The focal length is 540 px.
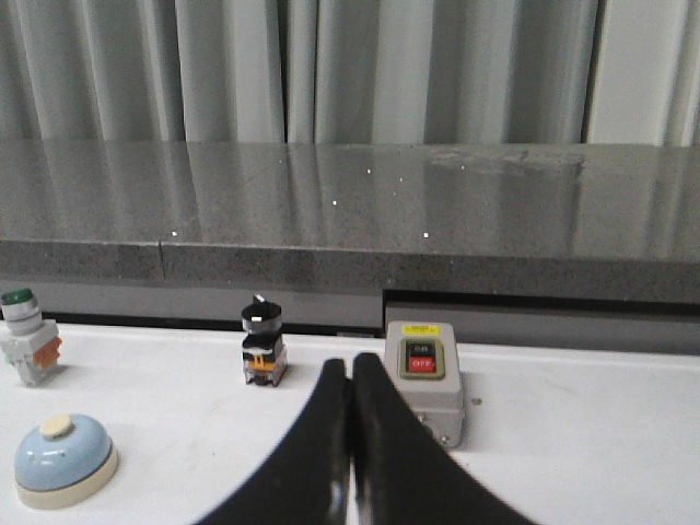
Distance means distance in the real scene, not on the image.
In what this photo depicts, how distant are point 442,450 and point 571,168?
843 millimetres

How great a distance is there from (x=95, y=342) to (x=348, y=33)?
0.78 metres

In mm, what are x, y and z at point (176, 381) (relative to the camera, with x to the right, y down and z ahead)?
(-151, 117, 480)

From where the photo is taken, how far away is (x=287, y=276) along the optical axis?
527 mm

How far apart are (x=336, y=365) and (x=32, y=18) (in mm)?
1225

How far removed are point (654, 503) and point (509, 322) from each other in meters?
0.20

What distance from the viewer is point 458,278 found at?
1.647ft

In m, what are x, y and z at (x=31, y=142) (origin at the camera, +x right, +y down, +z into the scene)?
(-0.624, -0.212, 1.075)

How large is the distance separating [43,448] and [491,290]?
374mm

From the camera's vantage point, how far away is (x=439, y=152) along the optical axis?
988 mm

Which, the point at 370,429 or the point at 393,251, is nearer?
the point at 370,429

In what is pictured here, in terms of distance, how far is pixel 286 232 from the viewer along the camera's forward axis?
0.56 m

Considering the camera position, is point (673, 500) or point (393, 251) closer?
point (673, 500)

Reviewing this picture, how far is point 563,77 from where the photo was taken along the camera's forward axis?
1033 mm

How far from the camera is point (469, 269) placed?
498 millimetres

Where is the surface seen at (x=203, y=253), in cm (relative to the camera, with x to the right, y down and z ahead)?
(-14.0, 0.3, 53.1)

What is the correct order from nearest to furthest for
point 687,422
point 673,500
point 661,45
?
point 673,500 < point 687,422 < point 661,45

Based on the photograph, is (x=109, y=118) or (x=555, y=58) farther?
(x=109, y=118)

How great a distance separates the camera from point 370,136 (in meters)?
1.16

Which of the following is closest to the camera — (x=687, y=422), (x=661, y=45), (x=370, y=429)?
(x=370, y=429)

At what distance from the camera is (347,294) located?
0.54 m

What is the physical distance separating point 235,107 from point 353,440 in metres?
1.12

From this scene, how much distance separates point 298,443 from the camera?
0.08 meters
